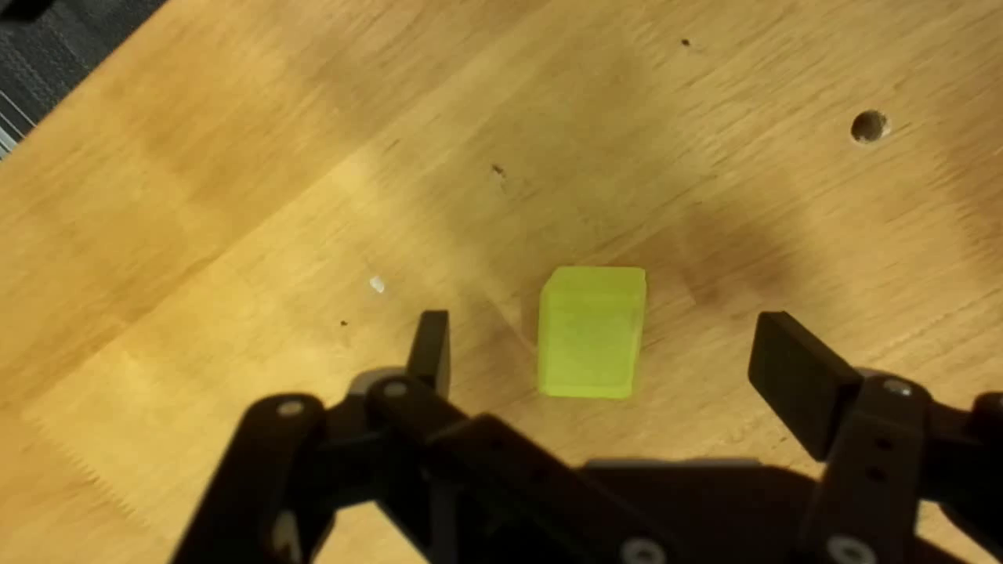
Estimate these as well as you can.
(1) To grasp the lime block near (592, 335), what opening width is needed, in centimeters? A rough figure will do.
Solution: I'd estimate 3 centimeters.
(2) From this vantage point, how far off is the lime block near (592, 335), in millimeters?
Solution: 163 millimeters, roughly.
